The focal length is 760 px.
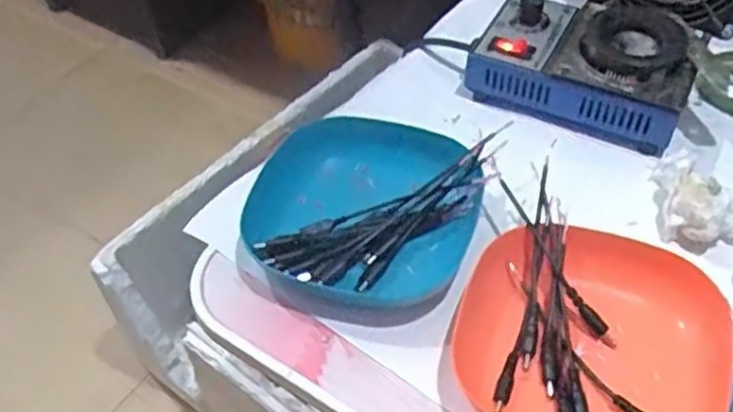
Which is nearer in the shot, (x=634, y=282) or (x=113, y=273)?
(x=634, y=282)

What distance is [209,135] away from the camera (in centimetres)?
148.8

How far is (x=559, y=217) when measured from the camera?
1.478ft

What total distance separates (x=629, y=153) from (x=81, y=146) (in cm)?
113.9

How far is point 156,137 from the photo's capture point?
1448 millimetres

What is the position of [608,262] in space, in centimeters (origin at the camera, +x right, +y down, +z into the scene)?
(14.0, 3.3, 43.9)

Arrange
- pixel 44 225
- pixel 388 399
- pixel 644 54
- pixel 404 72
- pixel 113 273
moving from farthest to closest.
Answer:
pixel 44 225, pixel 113 273, pixel 404 72, pixel 644 54, pixel 388 399

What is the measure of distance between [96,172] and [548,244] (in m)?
1.147

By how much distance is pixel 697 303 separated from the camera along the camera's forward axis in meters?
0.413

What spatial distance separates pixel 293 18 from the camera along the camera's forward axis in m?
1.383

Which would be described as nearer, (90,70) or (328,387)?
(328,387)

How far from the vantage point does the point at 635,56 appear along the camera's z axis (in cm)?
51.7

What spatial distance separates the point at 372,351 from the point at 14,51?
3.705ft

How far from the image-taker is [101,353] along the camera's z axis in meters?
1.071

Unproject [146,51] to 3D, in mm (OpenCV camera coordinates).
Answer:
(-424, -297, 1466)

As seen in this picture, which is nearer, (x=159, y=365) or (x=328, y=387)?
(x=328, y=387)

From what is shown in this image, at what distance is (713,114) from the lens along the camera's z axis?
55.2 cm

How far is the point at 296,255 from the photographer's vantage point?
0.455 m

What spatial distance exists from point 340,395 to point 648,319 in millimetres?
177

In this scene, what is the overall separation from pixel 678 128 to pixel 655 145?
0.026 meters

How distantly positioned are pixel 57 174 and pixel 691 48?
1.177 metres

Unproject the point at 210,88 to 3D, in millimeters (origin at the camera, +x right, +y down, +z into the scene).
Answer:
(-303, -228, 1478)

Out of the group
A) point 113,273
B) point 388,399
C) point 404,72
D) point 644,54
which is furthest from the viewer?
point 113,273
